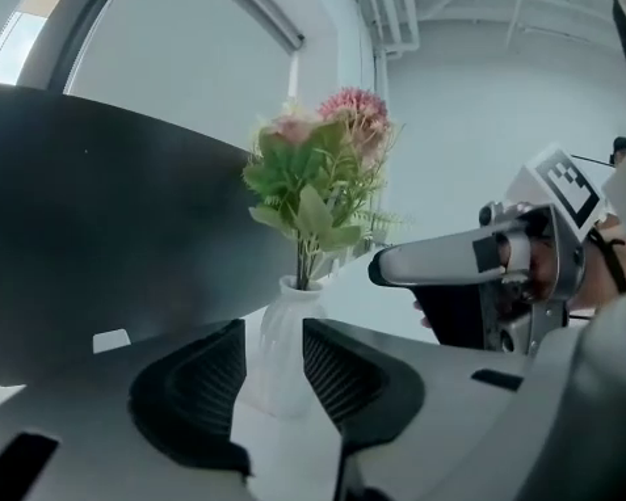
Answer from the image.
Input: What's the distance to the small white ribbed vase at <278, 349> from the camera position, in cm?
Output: It's roughly 14.3 centimeters from the lens.
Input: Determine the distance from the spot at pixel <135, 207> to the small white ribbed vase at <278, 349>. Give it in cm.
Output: 16.0 centimeters
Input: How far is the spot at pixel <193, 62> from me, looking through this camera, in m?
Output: I'd estimate 0.288 meters.
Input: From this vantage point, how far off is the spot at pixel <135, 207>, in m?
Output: Somewhere near 0.117 meters.
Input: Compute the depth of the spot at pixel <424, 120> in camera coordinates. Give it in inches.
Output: The depth is 61.2 inches.
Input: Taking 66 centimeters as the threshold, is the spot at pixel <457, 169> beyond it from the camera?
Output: yes
